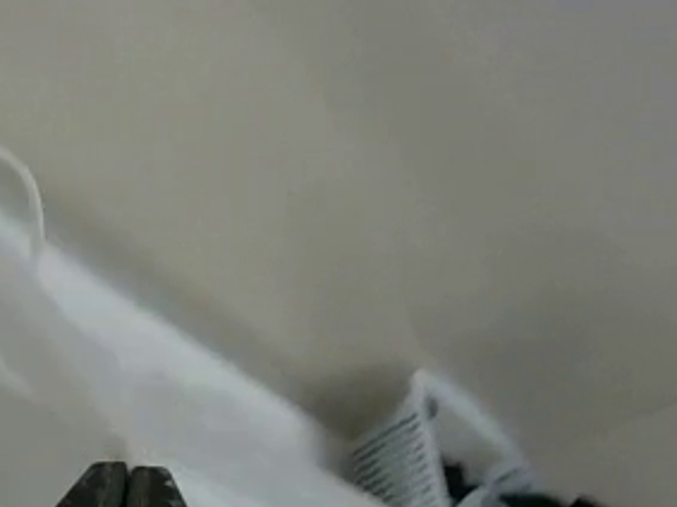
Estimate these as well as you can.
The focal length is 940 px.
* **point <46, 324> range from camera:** 23.7 in
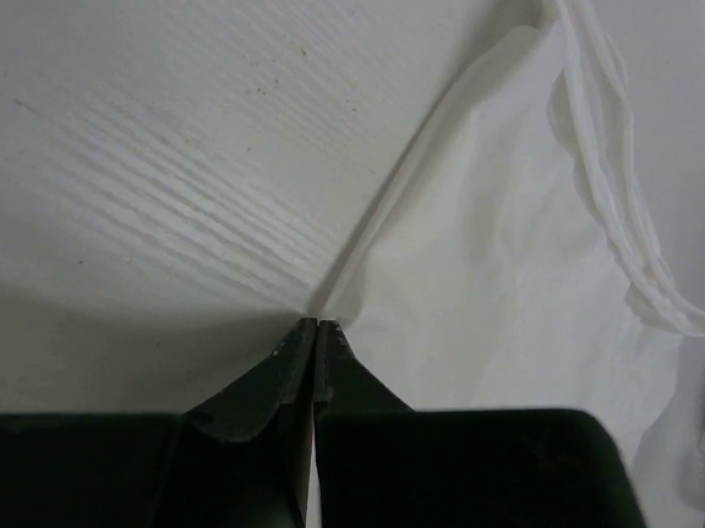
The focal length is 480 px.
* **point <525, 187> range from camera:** 8.8 in
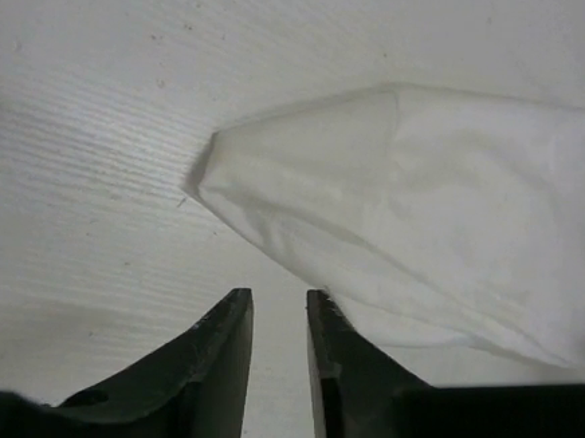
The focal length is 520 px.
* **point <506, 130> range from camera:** 13.9 in
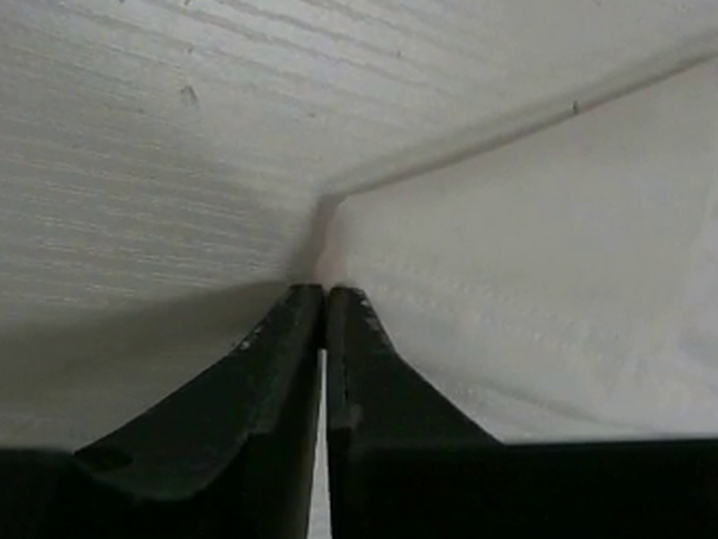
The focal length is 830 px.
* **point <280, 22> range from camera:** 5.4 in
